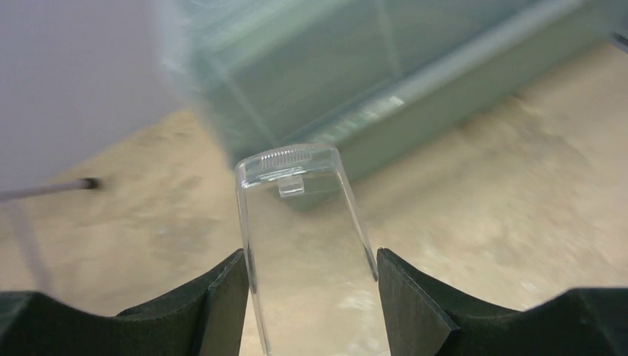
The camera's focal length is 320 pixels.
dist the surface at (500,97) to the surface at (327,103) (millimeters)? No need to be exact. Number only.
199
Give the 3D distance separating the surface at (515,291) and the surface at (455,196). (Unit: millimeters) No need to be exact. Number only.
96
Estimate, in the real 3D scene, the distance from the surface at (374,210) to the surface at (112,67). (Unit: millimeters) No need to be exact. Number only.
453
From where this photo was taken, how far away is the surface at (500,97) (millimeters)? No need to be exact. Number only.
328
